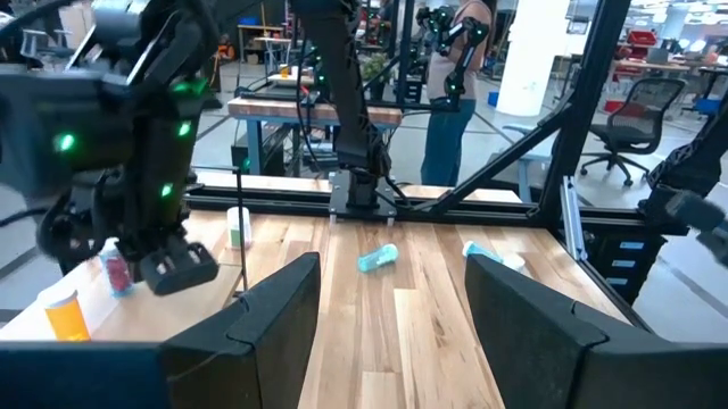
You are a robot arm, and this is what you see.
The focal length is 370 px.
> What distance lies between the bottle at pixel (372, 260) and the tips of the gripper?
45.0 cm
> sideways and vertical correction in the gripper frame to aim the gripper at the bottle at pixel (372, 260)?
0.3 cm to the left, then 20.9 cm down
